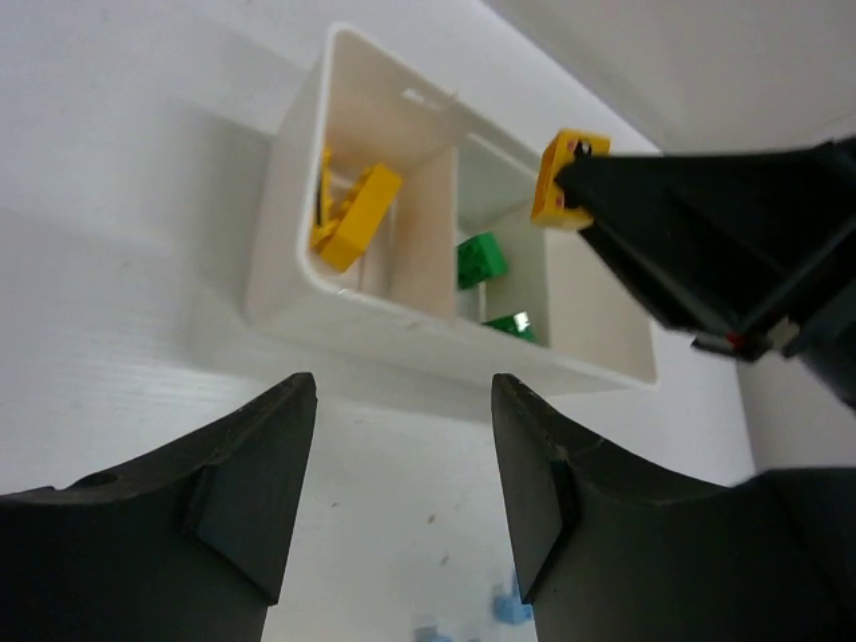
Assess: is the yellow lego at (361,213) too wide for a finger spread of 1 centimetre? Reply YES or NO.
YES
In the wrist camera's frame, what's the left/right, up/down and forward/back translation from the yellow lego at (361,213) to the green lego at (479,257)? Report lengths in cm.
7.4 centimetres to the right, 1.7 centimetres down and 6.3 centimetres forward
